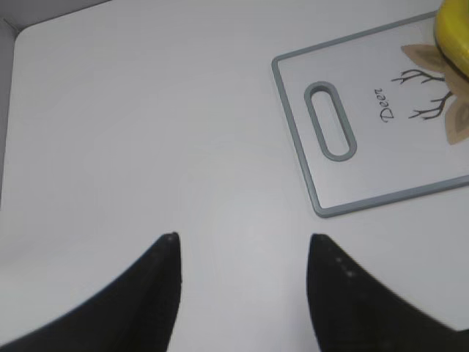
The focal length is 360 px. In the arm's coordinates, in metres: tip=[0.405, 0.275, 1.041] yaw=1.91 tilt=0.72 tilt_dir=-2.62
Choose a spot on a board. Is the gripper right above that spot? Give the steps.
Board: pixel (381, 184)
Where the gripper would land: (280, 285)
Error right in the image ≈ 0.113 m
Error up in the image ≈ 0.104 m
Image right, in the arm's axes = (cos(yaw), sin(yaw)) = (cos(1.91), sin(1.91)) = (-0.333, 0.943)
Image up, in the arm's axes = (-sin(yaw), cos(yaw)) = (-0.943, -0.333)
Move = error right · image right + error up · image up = 0.113 · (-0.333, 0.943) + 0.104 · (-0.943, -0.333) = (-0.136, 0.072) m
New position = tip + move = (0.405, 0.275) + (-0.136, 0.072) = (0.269, 0.347) m
Length of the move = √((-0.136)² + 0.072²) = 0.154 m
Lined up (within 0.02 m)? 0.154 ≥ 0.02, so no
